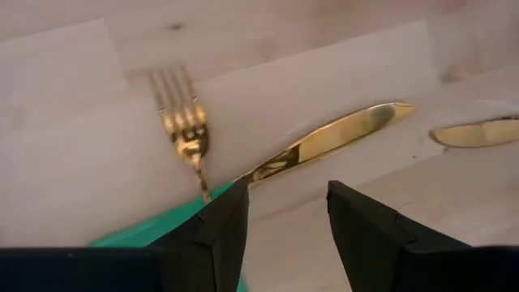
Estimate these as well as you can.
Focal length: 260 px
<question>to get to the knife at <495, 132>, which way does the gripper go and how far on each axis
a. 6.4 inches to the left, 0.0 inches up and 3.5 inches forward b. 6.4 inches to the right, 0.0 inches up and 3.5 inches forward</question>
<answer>b. 6.4 inches to the right, 0.0 inches up and 3.5 inches forward</answer>
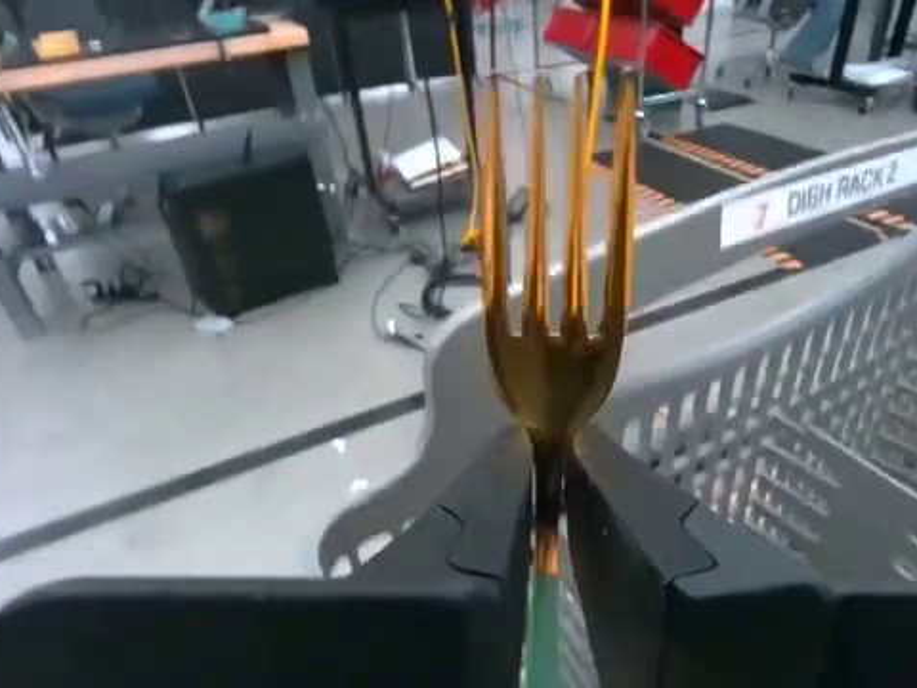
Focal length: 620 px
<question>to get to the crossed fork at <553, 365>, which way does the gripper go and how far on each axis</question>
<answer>0.0 inches to the left, 0.8 inches up and 0.2 inches back</answer>
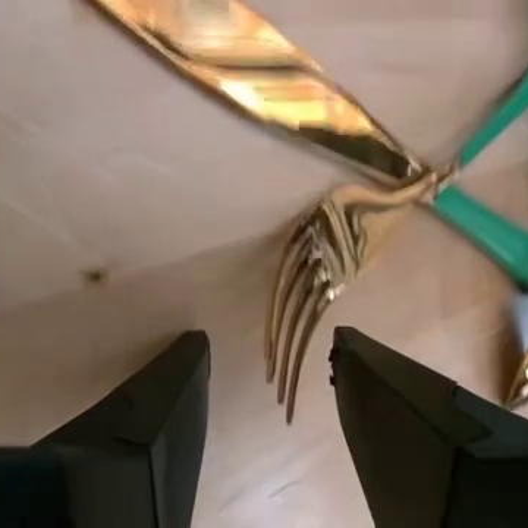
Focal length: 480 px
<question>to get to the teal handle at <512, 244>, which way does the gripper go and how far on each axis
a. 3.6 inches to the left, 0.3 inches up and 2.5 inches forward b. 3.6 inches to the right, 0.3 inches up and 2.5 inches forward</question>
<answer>b. 3.6 inches to the right, 0.3 inches up and 2.5 inches forward</answer>
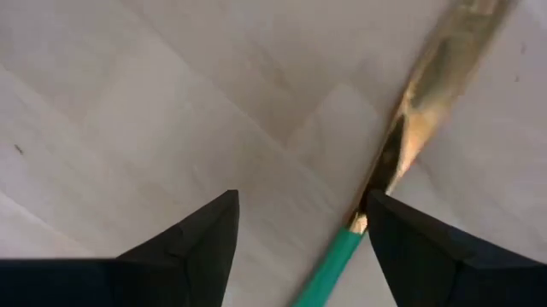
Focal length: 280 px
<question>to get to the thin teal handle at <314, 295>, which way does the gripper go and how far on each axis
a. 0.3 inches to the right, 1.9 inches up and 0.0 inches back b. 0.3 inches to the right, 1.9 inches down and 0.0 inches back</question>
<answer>b. 0.3 inches to the right, 1.9 inches down and 0.0 inches back</answer>
